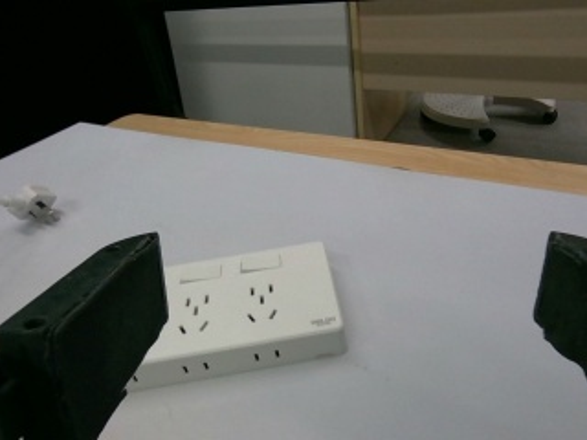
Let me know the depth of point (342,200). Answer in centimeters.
About 38.9 cm.
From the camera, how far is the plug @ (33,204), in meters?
0.417 m from the camera.
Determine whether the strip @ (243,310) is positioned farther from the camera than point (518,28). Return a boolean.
false
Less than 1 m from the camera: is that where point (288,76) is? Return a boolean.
false
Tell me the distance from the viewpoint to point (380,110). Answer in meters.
It's roughly 1.748 m from the lens.
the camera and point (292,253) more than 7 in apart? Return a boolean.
true
